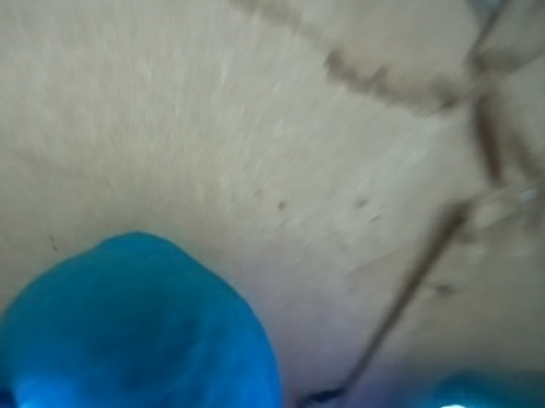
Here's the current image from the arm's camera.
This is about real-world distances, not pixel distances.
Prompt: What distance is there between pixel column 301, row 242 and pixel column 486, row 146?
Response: Roughly 3.6 cm in a straight line.

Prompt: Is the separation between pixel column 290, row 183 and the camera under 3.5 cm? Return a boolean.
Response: False

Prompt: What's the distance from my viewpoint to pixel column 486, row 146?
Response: The camera is 8.9 cm from pixel column 486, row 146.

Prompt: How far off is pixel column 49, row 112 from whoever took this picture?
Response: Close to 7.5 cm.

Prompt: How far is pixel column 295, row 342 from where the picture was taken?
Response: Roughly 8.3 cm.

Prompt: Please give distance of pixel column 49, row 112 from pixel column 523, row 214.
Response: Roughly 8.3 cm.

